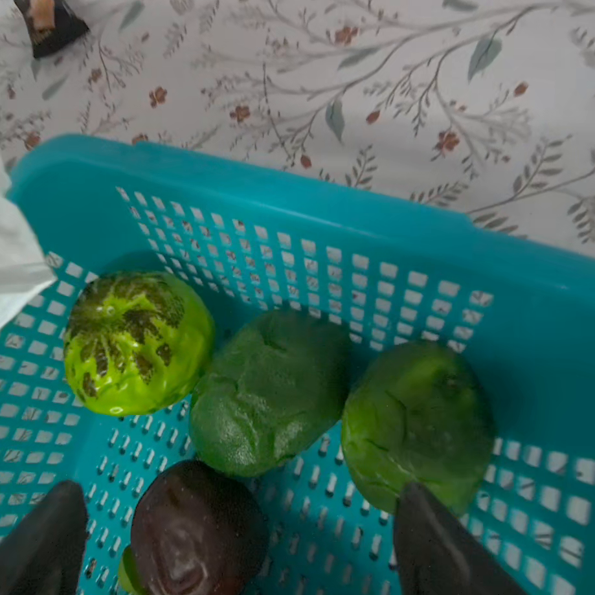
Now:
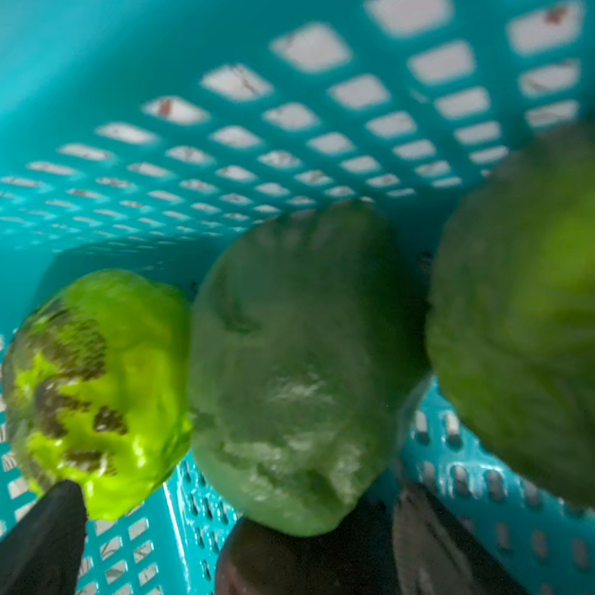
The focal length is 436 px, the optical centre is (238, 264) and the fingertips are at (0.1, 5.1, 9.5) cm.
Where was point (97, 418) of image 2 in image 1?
[160, 347]
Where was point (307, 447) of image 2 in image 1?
[280, 413]
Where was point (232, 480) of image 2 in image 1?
[225, 416]
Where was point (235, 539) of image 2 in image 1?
[181, 465]
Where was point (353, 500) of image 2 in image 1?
[278, 457]
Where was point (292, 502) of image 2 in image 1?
[253, 441]
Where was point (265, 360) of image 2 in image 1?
[282, 364]
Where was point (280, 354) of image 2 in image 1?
[290, 365]
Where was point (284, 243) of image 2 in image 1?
[304, 323]
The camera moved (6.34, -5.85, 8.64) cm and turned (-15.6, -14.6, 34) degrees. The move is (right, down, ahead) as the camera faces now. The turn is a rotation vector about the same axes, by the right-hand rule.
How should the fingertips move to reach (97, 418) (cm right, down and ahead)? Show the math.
Match in image 1: (160, 347)
Lens distortion: small
Corrected for the turn = (160, 347) rotated by (15.6, 14.6, -34) degrees = (291, 230)
Disparity in x = 291 - 97 = 194 px
Pixels from centre = 291 - 238 = 53 px
Depth = (focal length × move right - pixels from centre × move ahead) / disparity = (436 × 6.34 - 53 × 8.64) / 194 = (2764.24 - 457.92) / 194 = 2306.32 / 194 = 11.9 cm
Right of the camera ≈ -3.9 cm
Down from the camera ≈ 3.9 cm
From the fingertips = (right, down, depth) - fingertips = (-3.9, 3.9, 11.9) - (0.1, 5.1, 9.5) = (-4.0, -1.2, 2.4) cm
Between the fingers? no
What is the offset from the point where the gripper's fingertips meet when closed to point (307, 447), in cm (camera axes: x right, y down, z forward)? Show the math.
Match in image 1: (280, 413)
Lens distortion: small
Corrected for the turn = (280, 413) rotated by (15.6, 14.6, -34) degrees = (433, 218)
Disparity in y = 218 - 447 = -229 px
Pixels from centre = 218 - 264 = -46 px
Depth = (focal length × move down - pixels from centre × move ahead) / disparity = (436 × (-5.85) - (-46) × 8.64) / (-229) = (-2550.6 - (-397.44)) / (-229) = -2153.16 / (-229) = 9.4 cm
Right of the camera ≈ 1.5 cm
Down from the camera ≈ 3.7 cm
From the fingertips = (right, down, depth) - fingertips = (1.5, 3.7, 9.4) - (0.1, 5.1, 9.5) = (1.4, -1.4, -0.1) cm
Between the fingers? maybe
